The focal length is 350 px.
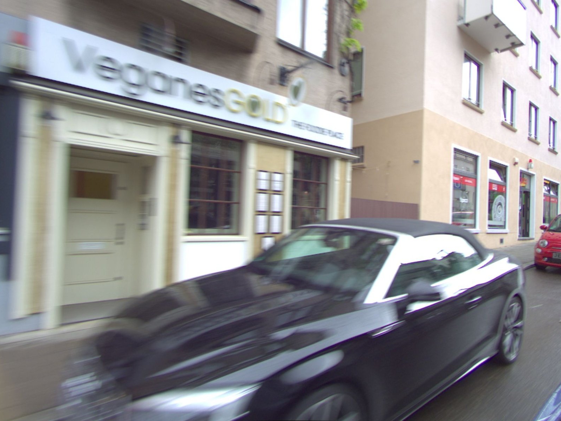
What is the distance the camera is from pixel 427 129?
9279mm

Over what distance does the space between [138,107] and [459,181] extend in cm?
949

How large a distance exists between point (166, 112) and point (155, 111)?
0.16 m

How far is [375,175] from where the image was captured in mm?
10421

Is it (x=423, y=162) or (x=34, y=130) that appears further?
(x=423, y=162)

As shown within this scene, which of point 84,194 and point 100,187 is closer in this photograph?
point 100,187

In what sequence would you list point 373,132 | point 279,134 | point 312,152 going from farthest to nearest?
point 373,132
point 312,152
point 279,134

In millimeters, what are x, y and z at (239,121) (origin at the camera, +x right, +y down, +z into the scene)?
(-653, -1361, 5585)

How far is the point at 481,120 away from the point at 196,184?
10.0m

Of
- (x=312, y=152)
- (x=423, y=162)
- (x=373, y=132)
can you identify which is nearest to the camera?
(x=312, y=152)

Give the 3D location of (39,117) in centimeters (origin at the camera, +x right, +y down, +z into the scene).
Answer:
(-268, -99, 399)

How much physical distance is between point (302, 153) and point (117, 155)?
3.17 metres

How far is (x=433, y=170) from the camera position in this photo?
31.2ft

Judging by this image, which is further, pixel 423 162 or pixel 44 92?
pixel 423 162

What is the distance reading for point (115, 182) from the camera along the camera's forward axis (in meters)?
5.37

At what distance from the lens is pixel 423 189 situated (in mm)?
9181

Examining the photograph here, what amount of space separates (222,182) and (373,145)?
6316 mm

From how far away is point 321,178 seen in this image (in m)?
7.39

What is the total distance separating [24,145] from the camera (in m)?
3.93

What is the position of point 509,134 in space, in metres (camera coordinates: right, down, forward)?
(8.85, -2.83, 13.01)

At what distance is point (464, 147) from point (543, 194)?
8379 millimetres

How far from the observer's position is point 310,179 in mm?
6722

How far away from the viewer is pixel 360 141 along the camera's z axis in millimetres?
10864
